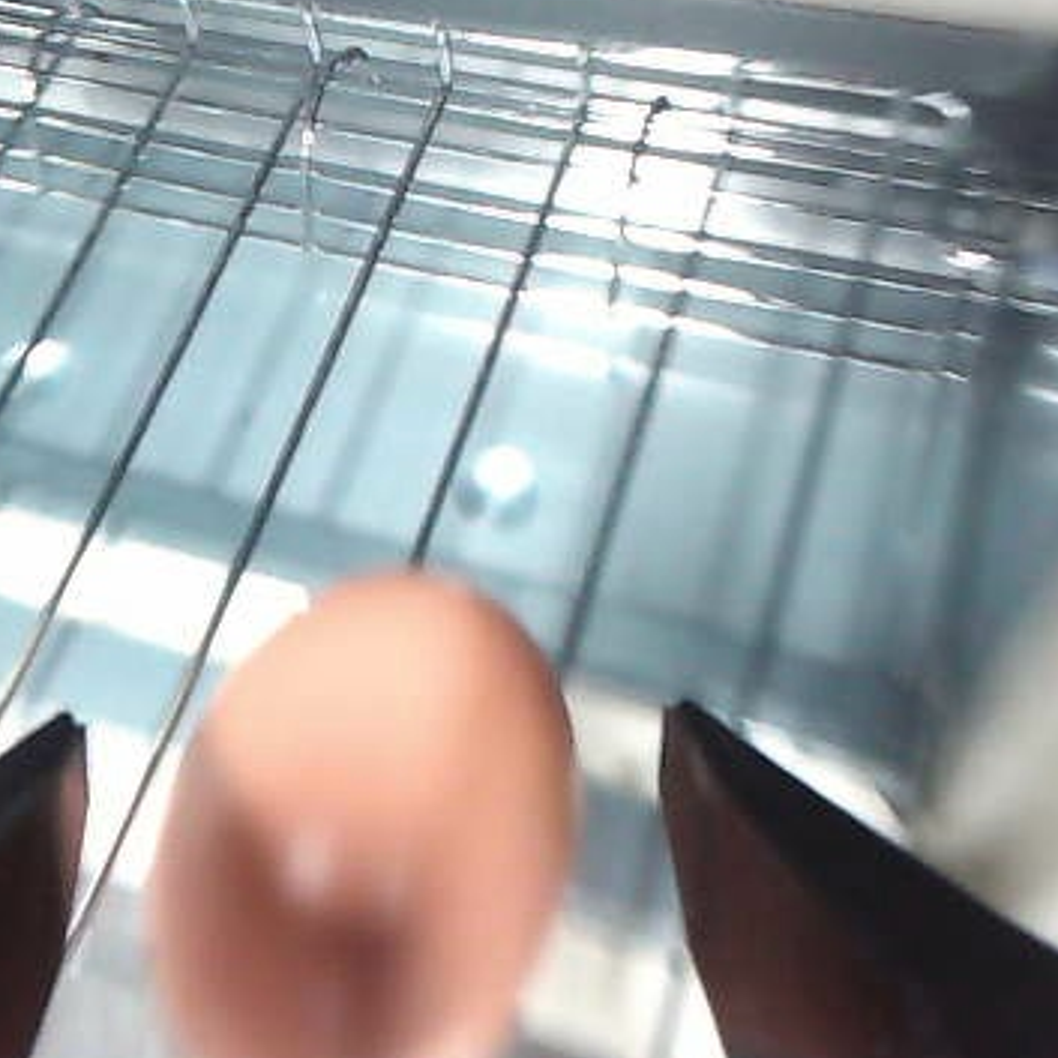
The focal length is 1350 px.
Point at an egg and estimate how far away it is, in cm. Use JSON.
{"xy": [364, 852], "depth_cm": 13.0}
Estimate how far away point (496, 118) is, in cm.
28.8
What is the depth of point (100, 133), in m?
0.313
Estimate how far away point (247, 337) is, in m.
0.295
